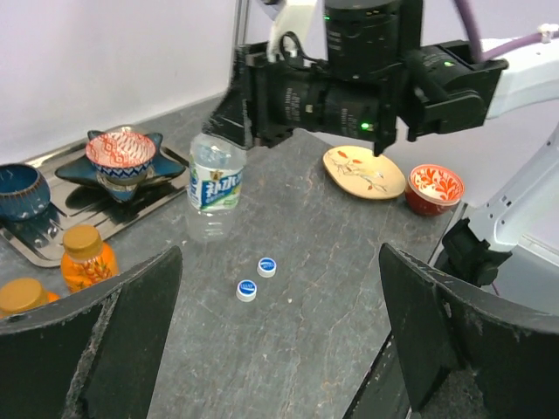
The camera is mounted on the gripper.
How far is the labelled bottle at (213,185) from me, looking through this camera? About 17.1 in.
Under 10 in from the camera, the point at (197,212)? Nope.
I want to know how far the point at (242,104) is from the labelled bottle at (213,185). About 5.1 in.
